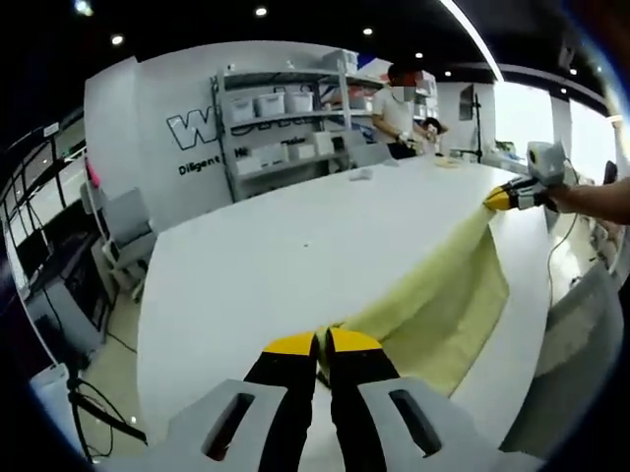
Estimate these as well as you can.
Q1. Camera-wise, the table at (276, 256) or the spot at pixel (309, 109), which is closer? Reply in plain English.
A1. Between the table at (276, 256) and the spot at pixel (309, 109), the one that comes first in depth is the table at (276, 256).

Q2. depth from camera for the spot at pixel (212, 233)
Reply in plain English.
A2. The depth at the spot at pixel (212, 233) is 0.700 meters.

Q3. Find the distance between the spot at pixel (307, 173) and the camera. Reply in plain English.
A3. Measured from the camera, the spot at pixel (307, 173) is 2.950 meters away.

